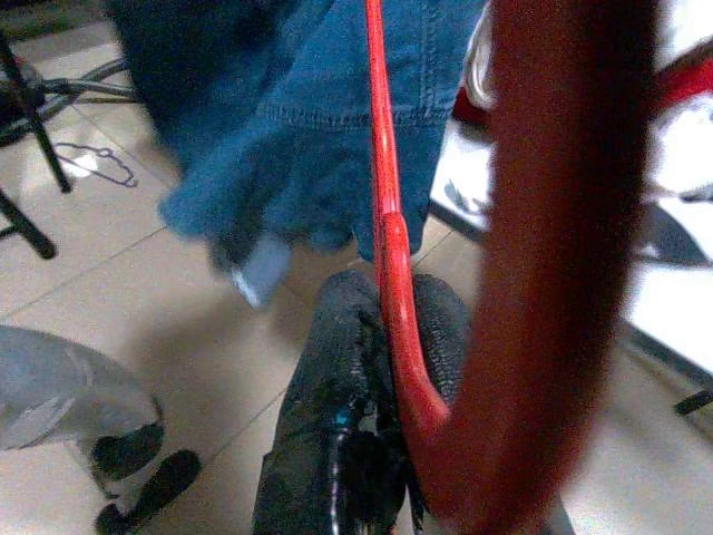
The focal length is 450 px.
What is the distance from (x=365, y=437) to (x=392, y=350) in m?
0.012

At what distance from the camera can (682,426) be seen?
959mm

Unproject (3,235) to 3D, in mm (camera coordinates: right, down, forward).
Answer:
(-822, -62, 1050)

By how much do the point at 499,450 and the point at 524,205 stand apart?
0.099 feet

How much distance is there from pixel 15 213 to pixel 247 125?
0.985 metres

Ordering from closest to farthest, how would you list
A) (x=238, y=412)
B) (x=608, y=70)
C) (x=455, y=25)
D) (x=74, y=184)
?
(x=608, y=70)
(x=455, y=25)
(x=238, y=412)
(x=74, y=184)

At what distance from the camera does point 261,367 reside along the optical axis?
93.2 cm

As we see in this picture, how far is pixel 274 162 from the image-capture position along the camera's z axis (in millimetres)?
338

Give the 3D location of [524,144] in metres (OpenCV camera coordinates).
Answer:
(0.020, -0.014, 0.055)

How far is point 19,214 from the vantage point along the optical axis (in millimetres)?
1029

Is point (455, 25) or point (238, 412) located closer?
point (455, 25)

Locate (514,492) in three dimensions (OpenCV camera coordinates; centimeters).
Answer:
(1.9, 2.8, 5.5)

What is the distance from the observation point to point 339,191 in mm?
359

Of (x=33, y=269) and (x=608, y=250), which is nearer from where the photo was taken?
(x=608, y=250)

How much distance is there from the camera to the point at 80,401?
17.25 inches

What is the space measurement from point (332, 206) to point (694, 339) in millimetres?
262

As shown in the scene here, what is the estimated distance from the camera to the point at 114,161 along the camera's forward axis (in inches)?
48.01

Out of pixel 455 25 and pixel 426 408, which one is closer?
pixel 426 408

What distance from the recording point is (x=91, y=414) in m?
0.462

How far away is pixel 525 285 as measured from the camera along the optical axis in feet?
0.182

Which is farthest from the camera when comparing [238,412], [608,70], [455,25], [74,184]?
[74,184]

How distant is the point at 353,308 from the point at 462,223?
249mm
